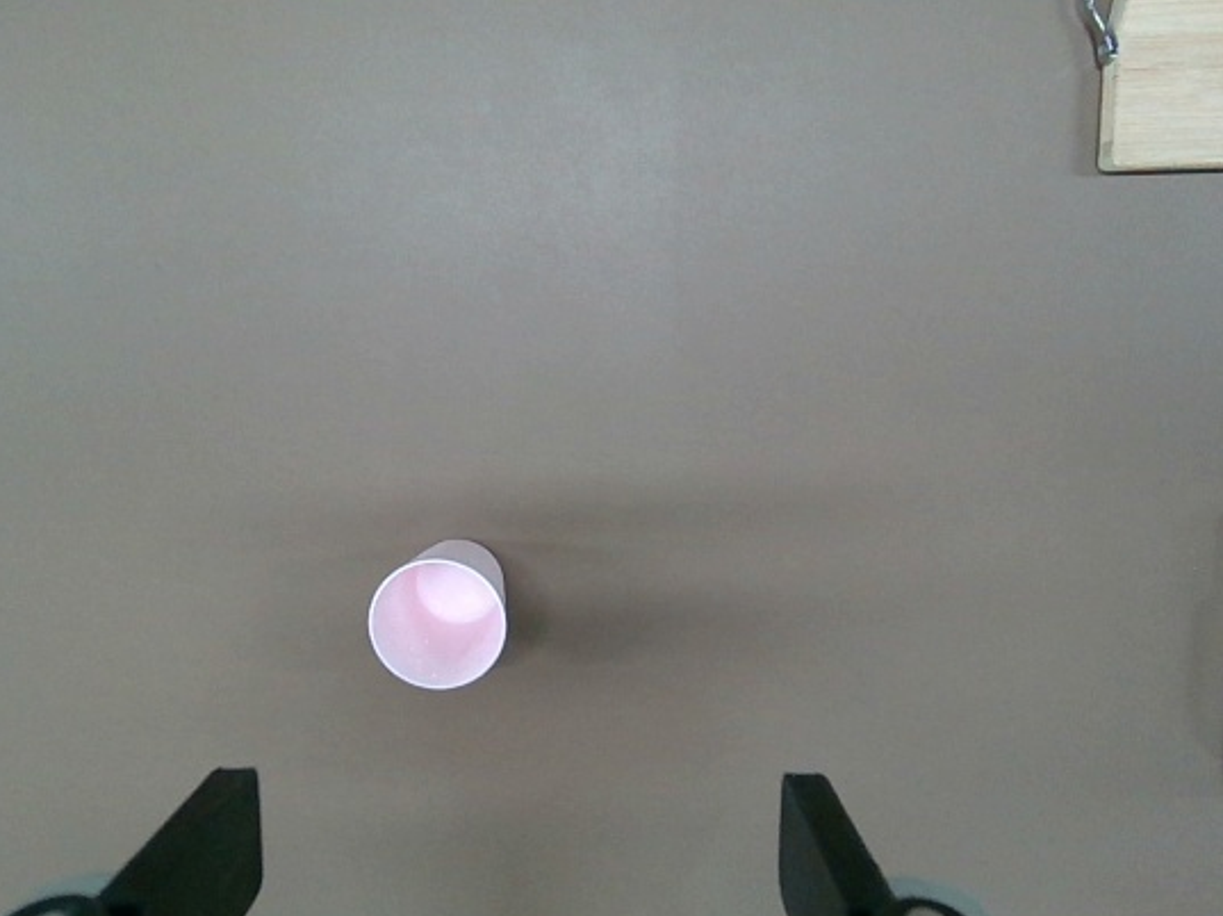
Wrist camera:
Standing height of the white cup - 7 cm
